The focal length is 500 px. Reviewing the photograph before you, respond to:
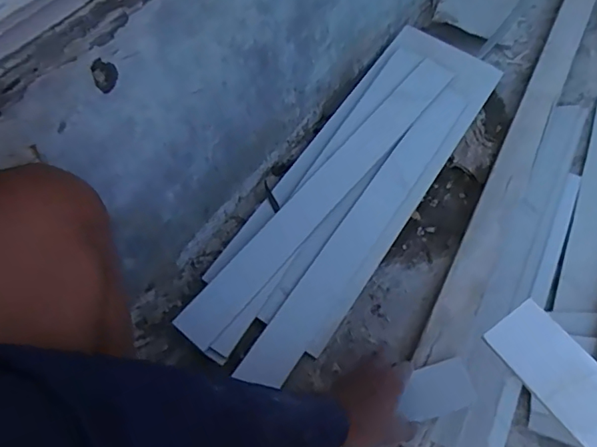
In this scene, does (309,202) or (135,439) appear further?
(309,202)

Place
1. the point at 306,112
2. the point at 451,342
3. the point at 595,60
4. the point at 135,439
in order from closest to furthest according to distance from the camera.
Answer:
the point at 135,439 < the point at 451,342 < the point at 306,112 < the point at 595,60

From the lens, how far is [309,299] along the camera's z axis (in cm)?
70.0

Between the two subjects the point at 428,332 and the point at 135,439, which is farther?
the point at 428,332

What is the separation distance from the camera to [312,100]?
0.799 m

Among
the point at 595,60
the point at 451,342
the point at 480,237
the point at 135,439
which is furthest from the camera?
the point at 595,60

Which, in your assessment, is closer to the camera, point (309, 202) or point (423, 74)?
point (309, 202)

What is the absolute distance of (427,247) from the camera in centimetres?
73.7

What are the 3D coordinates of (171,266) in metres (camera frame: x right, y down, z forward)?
(-0.176, 0.060, 0.700)

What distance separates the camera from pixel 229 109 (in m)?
0.625

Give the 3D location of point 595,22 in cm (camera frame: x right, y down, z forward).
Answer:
(56.8, -38.4, 93.0)

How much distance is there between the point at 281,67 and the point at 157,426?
1.595 feet

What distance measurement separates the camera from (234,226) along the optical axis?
76.5 centimetres

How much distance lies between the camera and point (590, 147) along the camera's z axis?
786mm

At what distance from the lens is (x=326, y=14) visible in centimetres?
70.6

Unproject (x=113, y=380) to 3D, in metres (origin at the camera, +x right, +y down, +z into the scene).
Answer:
(-0.127, 0.108, 0.349)

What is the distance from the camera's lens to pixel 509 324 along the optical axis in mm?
442

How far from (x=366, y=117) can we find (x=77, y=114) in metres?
0.465

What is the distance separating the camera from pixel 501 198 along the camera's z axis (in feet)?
2.399

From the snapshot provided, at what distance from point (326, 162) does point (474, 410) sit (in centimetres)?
39.6

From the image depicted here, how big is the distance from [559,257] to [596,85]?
387mm

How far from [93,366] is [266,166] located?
47.8 centimetres

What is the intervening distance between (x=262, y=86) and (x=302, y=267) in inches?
10.08
